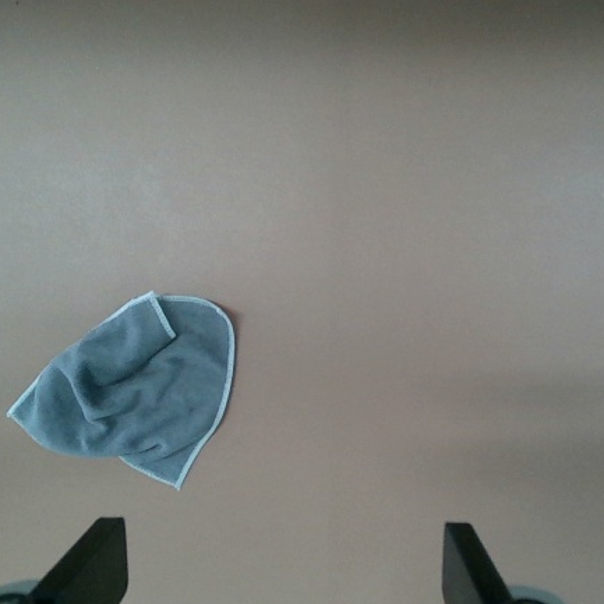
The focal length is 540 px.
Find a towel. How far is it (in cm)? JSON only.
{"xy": [137, 394], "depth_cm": 58.2}
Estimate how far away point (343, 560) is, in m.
0.60
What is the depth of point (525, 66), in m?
0.54
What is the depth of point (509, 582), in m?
0.60
